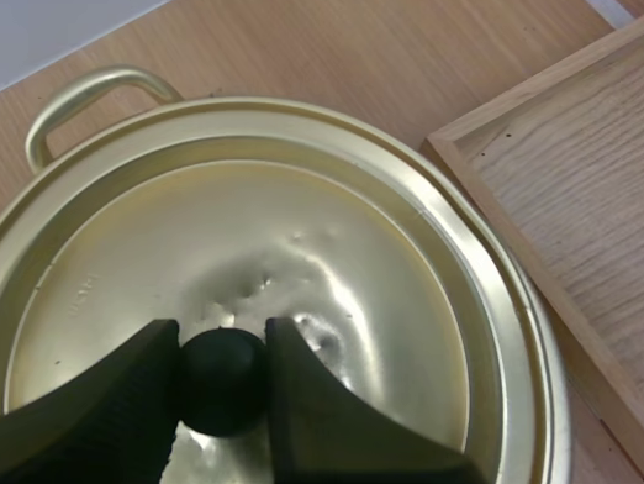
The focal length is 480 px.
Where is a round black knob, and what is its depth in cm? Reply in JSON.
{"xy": [225, 383], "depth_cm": 11.3}
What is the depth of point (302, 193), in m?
0.150
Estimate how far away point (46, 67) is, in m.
0.259
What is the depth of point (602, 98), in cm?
22.0
